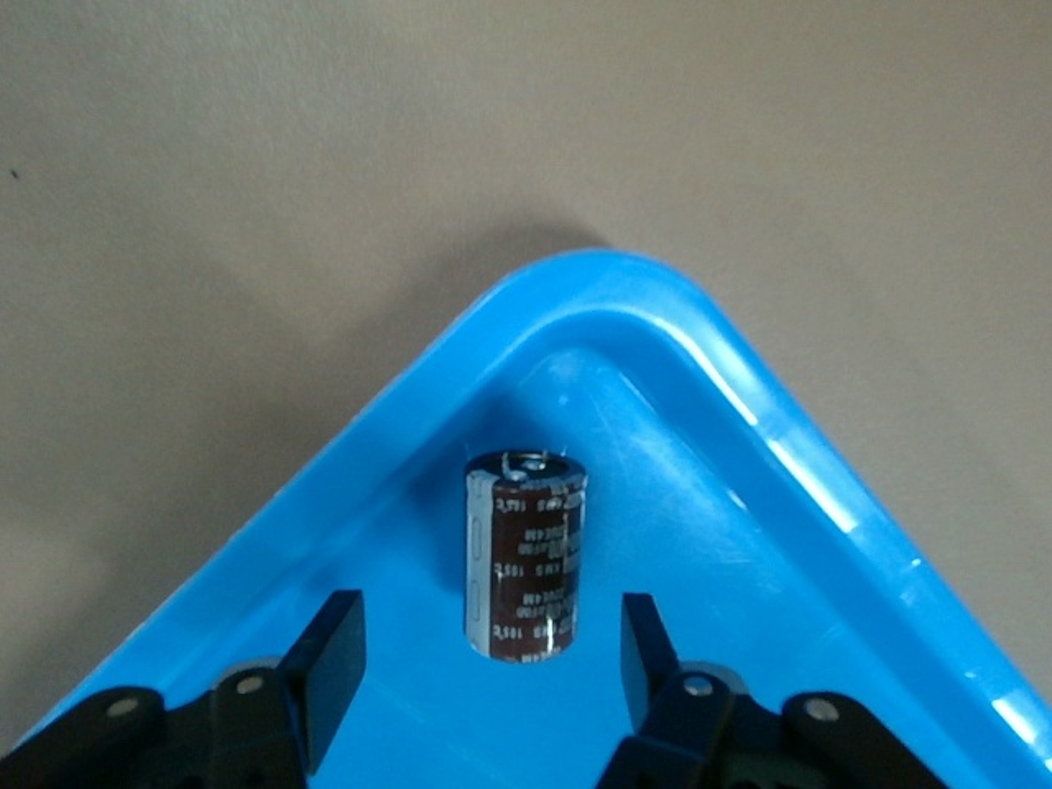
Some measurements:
| depth reading for the capacitor | 5.7 in |
| width of the capacitor | 1.1 in |
| the capacitor long side | 2.0 in |
